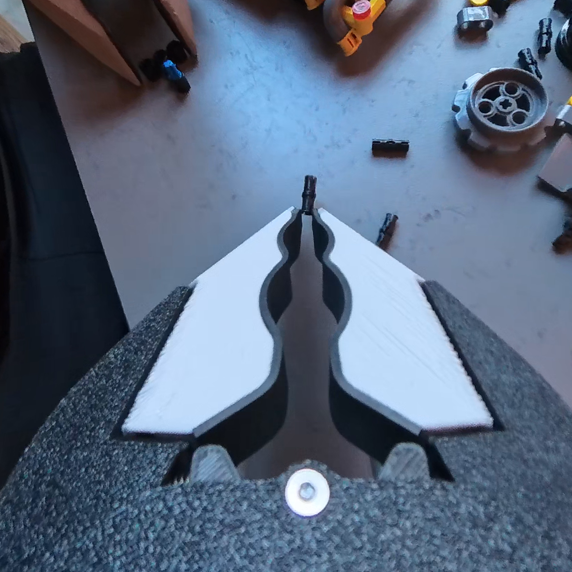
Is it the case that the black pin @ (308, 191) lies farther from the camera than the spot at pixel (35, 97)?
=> Nope.
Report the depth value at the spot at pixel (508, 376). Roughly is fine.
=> ~7cm.
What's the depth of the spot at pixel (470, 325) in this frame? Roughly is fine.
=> ~8cm.
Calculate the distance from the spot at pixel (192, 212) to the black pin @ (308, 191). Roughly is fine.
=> ~6cm.
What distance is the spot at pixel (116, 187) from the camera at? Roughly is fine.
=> ~18cm.
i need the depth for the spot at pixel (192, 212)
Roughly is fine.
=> ~17cm.
